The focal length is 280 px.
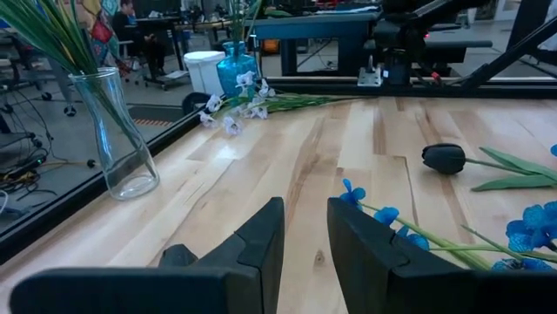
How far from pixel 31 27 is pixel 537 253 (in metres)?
0.42

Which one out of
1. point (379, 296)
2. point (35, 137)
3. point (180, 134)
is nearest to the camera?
point (379, 296)

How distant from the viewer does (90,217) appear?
0.30 m

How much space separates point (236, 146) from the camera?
438mm

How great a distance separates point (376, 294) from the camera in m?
0.07

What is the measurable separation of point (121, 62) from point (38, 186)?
326.9cm

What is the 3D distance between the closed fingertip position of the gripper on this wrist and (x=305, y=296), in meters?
0.13

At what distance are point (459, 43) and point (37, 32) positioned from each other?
95.5 centimetres

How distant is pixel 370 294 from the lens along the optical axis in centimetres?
6.8

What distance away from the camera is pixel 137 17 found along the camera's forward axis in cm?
397.9

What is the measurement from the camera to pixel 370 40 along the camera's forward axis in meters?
0.91

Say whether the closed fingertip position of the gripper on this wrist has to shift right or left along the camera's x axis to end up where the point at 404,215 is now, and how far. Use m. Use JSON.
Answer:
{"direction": "right", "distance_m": 0.112}

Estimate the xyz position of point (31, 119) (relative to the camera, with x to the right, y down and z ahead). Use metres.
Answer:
(-2.890, -0.459, 3.230)

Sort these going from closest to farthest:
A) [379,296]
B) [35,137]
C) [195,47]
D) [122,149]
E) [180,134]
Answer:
[379,296] → [122,149] → [180,134] → [35,137] → [195,47]

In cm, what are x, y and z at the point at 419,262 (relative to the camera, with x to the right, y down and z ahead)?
(3.0, 2.2, 6.0)

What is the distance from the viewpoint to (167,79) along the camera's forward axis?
411.1cm

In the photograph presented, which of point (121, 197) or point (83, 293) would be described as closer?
point (83, 293)

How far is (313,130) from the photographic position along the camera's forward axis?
474 millimetres

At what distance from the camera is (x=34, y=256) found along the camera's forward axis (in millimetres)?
256

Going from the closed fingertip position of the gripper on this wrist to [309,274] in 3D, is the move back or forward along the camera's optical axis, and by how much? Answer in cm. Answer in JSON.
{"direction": "forward", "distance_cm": 11.3}

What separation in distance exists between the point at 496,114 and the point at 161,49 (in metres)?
4.58

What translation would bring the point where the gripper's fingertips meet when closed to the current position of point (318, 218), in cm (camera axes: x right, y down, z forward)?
(2.8, 3.9, 17.0)

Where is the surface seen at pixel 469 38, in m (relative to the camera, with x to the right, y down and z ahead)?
(0.566, -0.362, 0.837)

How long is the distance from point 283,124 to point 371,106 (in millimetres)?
188

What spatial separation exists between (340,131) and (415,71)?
11.90 inches

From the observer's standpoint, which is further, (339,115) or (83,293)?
(339,115)

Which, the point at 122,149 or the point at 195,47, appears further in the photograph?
the point at 195,47
